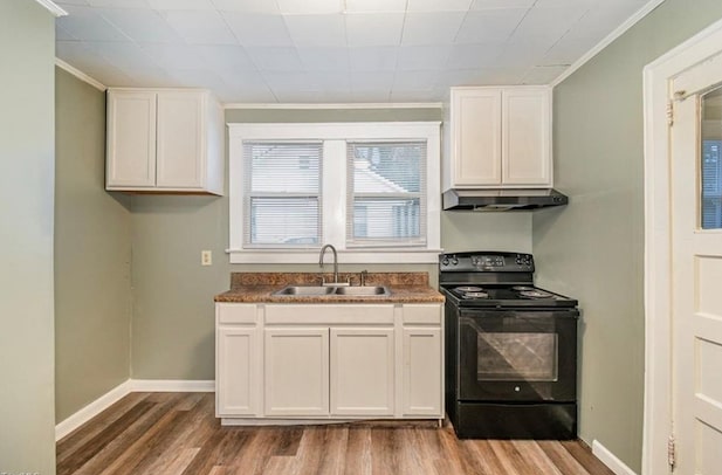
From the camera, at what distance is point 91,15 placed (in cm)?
182

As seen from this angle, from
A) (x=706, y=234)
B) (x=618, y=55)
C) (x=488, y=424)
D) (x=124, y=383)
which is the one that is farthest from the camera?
(x=124, y=383)

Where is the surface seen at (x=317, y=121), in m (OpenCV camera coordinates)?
(-0.36, -0.97, 3.05)

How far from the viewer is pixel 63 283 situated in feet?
7.87

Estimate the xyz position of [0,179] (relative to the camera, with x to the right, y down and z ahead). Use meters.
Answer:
(-1.43, -0.23, 1.47)

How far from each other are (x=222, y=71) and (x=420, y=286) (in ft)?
6.95

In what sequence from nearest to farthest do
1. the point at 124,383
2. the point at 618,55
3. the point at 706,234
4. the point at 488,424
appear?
the point at 706,234 < the point at 618,55 < the point at 488,424 < the point at 124,383

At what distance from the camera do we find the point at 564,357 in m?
2.27

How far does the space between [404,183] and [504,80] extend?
41.0 inches

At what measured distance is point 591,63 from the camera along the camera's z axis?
216cm

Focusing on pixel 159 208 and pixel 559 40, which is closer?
pixel 559 40

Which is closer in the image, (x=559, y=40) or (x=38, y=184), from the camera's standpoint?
(x=38, y=184)

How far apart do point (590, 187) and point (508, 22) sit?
1.06m

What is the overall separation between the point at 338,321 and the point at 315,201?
3.59ft

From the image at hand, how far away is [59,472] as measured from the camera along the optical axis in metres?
2.02

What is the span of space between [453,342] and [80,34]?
2834 millimetres

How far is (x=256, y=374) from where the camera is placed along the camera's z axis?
2414 mm

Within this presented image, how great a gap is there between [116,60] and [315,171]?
58.1 inches

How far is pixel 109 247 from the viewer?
2.80 meters

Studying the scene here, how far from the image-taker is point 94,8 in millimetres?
1760

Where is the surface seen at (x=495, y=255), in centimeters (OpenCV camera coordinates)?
(109, 15, 296)

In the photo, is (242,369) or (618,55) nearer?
(618,55)

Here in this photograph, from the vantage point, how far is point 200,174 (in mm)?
2714
